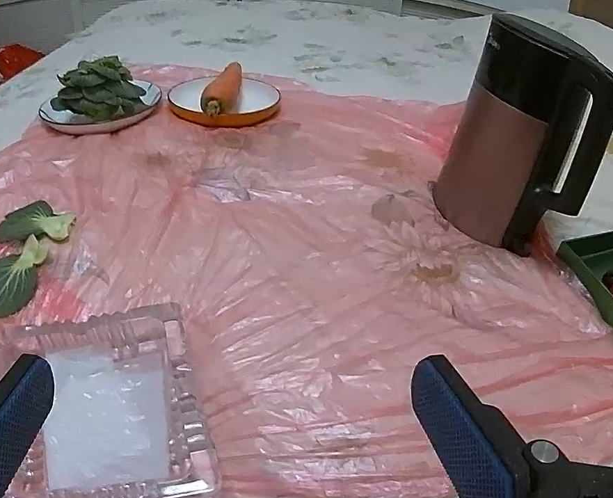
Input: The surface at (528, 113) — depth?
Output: 37.1 cm
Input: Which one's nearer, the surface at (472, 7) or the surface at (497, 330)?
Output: the surface at (497, 330)
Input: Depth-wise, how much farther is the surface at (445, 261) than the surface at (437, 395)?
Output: 30.5 cm
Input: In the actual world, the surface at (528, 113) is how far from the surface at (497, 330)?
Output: 21.0 cm
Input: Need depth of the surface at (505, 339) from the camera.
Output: 32.2 cm
